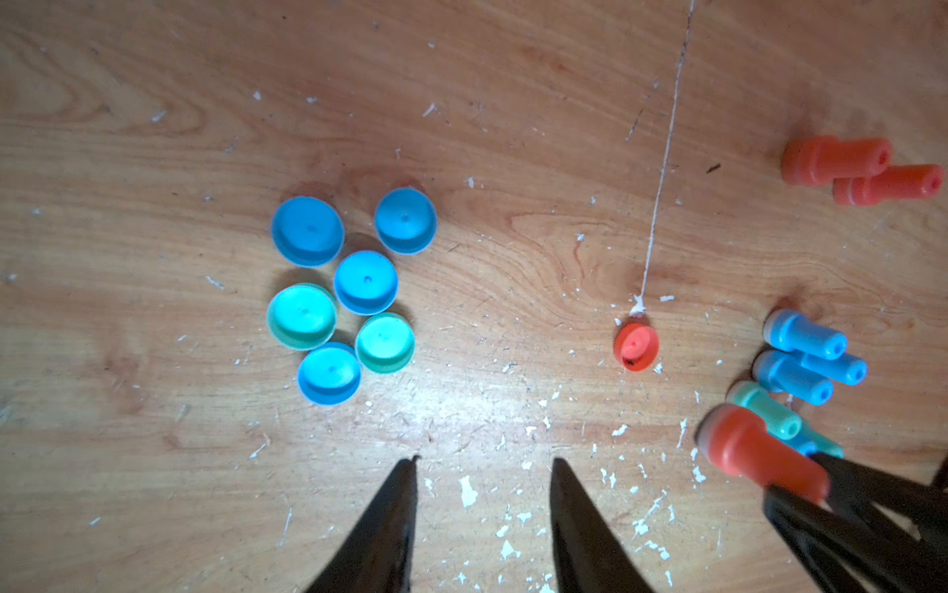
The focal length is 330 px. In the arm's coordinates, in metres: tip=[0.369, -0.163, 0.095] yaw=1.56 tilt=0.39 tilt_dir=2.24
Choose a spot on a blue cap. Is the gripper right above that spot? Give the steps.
Blue cap: pixel (307, 231)
Spot straight below the gripper: (433, 359)
Gap right in the image ≈ -0.050 m
Gap up in the image ≈ 0.060 m
Image right, in the arm's axes = (cos(yaw), sin(yaw)) = (cos(1.56), sin(1.56)) = (0.011, 1.000)
Image up, in the arm's axes = (-sin(yaw), cos(yaw)) = (-1.000, 0.011)
Move = gap right × image right + gap up × image up = -0.050 × (0.011, 1.000) + 0.060 × (-1.000, 0.011) = (-0.061, -0.049) m
Goal = tip + move = (0.369, -0.163) + (-0.061, -0.049) = (0.308, -0.212) m
Length of the move = √((-0.061)² + (-0.049)²) = 0.078 m
Lined up (within 0.02 m)? 0.078 ≥ 0.02, so no
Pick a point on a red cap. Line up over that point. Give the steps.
Red cap: pixel (821, 159)
Spot straight below the gripper: (433, 359)
Gap right in the image ≈ 0.216 m
Gap up in the image ≈ 0.092 m
Image right, in the arm's axes = (cos(yaw), sin(yaw)) = (cos(1.56), sin(1.56)) = (0.011, 1.000)
Image up, in the arm's axes = (-sin(yaw), cos(yaw)) = (-1.000, 0.011)
Move = gap right × image right + gap up × image up = 0.216 × (0.011, 1.000) + 0.092 × (-1.000, 0.011) = (-0.090, 0.217) m
Goal = tip + move = (0.369, -0.163) + (-0.090, 0.217) = (0.279, 0.054) m
Length of the move = √((-0.090)² + 0.217²) = 0.235 m
Lined up before the move (within 0.02 m)? 0.235 ≥ 0.02, so no
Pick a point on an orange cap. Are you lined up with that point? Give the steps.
Orange cap: pixel (637, 340)
Spot straight below the gripper: (433, 359)
Gap right in the image ≈ 0.121 m
Gap up in the image ≈ -0.004 m
Image right, in the arm's axes = (cos(yaw), sin(yaw)) = (cos(1.56), sin(1.56)) = (0.011, 1.000)
Image up, in the arm's axes = (-sin(yaw), cos(yaw)) = (-1.000, 0.011)
Move = gap right × image right + gap up × image up = 0.121 × (0.011, 1.000) + (-0.004) × (-1.000, 0.011) = (0.005, 0.121) m
Goal = tip + move = (0.369, -0.163) + (0.005, 0.121) = (0.374, -0.042) m
Length of the move = √(0.005² + 0.121²) = 0.121 m
Lined up (within 0.02 m)? 0.121 ≥ 0.02, so no
